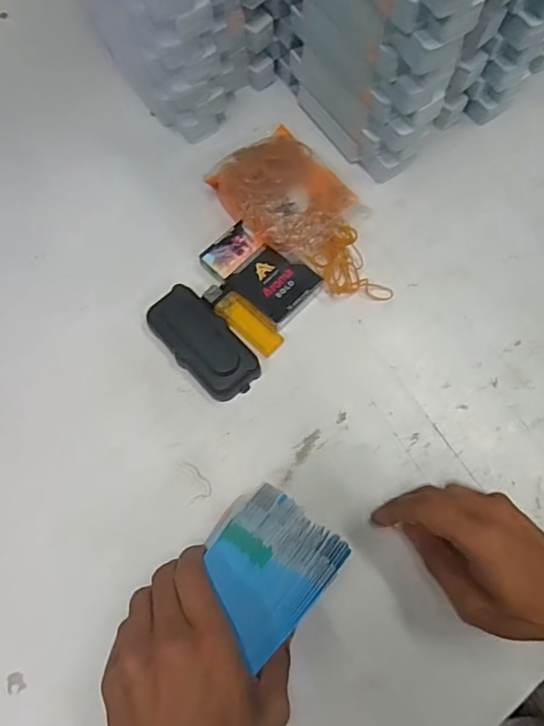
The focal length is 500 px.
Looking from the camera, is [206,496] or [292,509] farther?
[206,496]

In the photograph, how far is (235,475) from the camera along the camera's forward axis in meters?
0.404

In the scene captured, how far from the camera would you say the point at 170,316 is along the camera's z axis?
42.8 centimetres

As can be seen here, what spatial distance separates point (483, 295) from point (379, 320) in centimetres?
9.9

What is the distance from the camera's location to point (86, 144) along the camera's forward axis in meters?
0.518

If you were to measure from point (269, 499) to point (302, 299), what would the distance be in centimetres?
18.0

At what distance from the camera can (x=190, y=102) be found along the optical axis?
1.515 feet

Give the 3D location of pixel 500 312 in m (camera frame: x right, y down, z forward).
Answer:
(0.206, -0.046, 0.450)

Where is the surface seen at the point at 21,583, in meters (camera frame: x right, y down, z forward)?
(-0.191, 0.168, 0.380)

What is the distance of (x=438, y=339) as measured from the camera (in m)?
0.442

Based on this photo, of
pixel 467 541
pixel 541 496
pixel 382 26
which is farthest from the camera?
pixel 541 496

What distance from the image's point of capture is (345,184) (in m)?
0.477

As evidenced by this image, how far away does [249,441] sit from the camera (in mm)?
413

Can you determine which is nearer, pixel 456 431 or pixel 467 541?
pixel 467 541

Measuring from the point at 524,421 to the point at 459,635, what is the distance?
17.5cm

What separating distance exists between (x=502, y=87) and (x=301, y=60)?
19.2 centimetres

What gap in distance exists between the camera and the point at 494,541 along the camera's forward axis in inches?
12.06

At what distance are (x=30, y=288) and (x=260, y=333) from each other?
0.728 ft

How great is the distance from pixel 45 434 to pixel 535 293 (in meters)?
0.447

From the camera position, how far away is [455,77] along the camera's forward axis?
46.2 cm

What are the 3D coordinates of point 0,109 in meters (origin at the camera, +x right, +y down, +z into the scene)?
(-0.284, -0.264, 0.522)

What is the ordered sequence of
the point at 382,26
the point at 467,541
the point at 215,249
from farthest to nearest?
the point at 215,249 → the point at 382,26 → the point at 467,541

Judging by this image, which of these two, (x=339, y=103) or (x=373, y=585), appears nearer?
(x=373, y=585)
